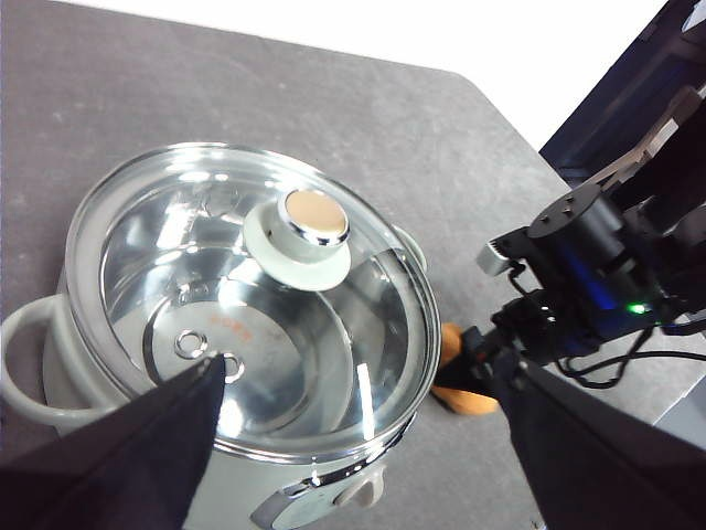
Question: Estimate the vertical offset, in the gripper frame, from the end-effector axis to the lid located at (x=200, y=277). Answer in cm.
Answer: 8cm down

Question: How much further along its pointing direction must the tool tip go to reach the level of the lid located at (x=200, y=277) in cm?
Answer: 26cm

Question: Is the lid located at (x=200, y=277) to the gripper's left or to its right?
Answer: Left

